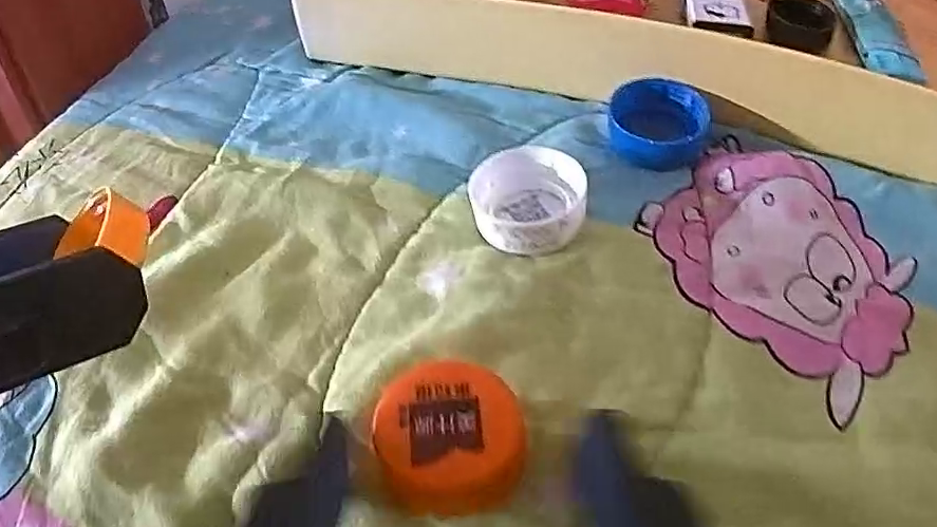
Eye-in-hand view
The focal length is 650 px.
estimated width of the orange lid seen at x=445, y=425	1.1in
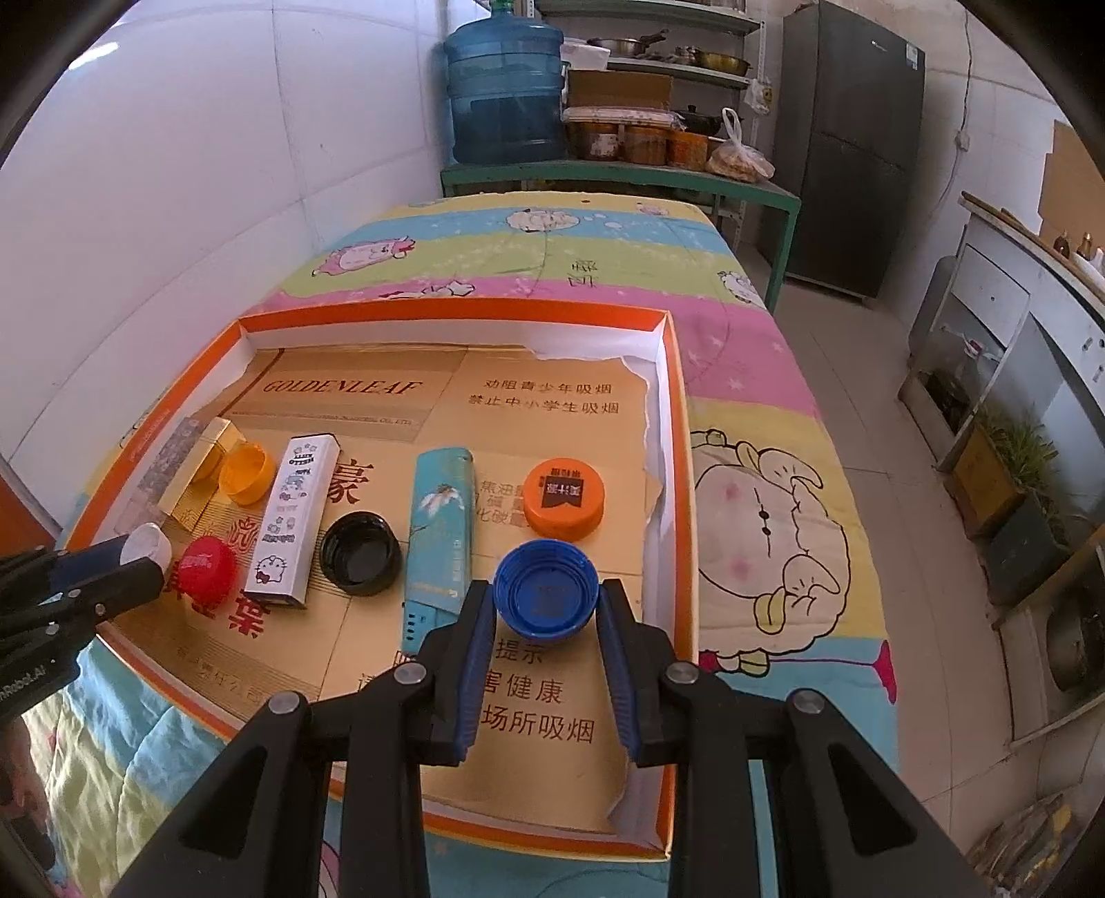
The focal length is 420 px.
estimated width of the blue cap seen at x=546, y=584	1.2in
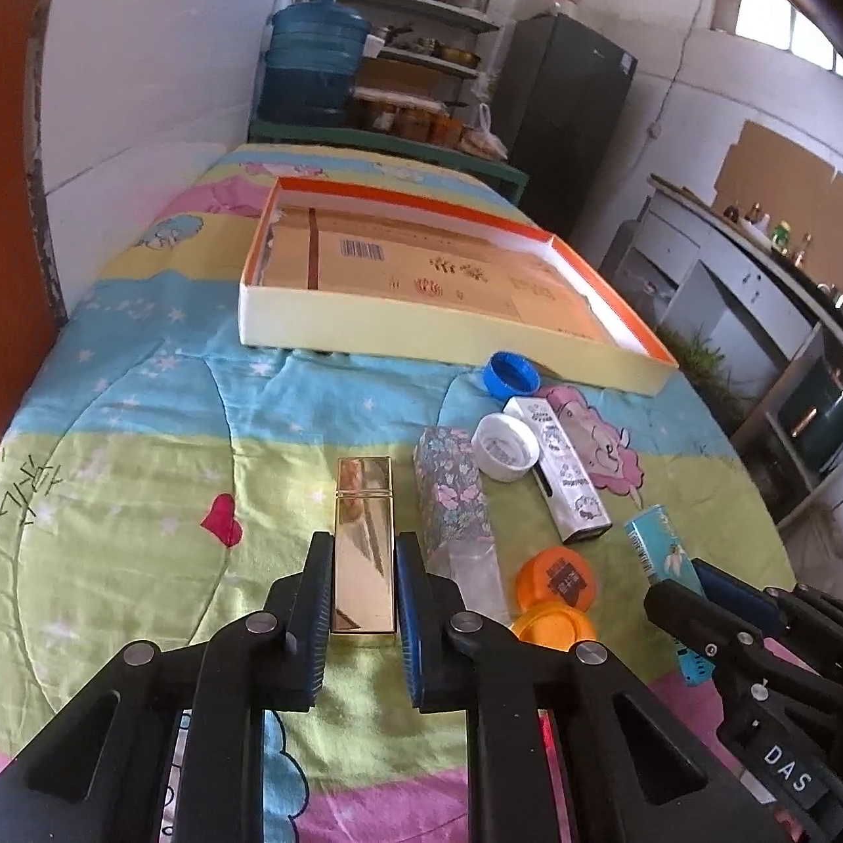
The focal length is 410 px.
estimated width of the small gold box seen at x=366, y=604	0.7in
